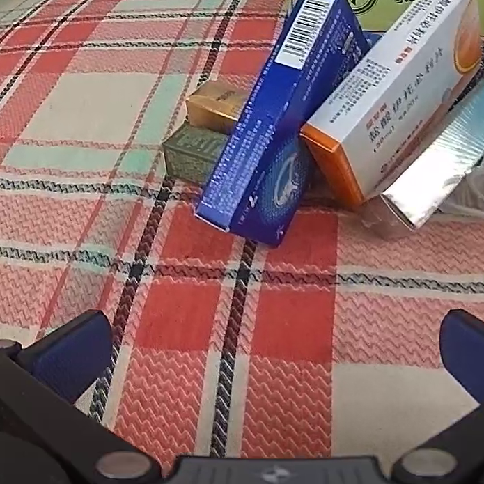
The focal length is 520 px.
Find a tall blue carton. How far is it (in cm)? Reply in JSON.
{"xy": [261, 173], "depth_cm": 20.1}
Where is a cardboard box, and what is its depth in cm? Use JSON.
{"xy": [408, 79], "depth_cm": 22.0}
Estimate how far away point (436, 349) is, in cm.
19.7
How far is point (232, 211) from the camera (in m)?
0.196
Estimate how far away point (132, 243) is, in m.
0.245
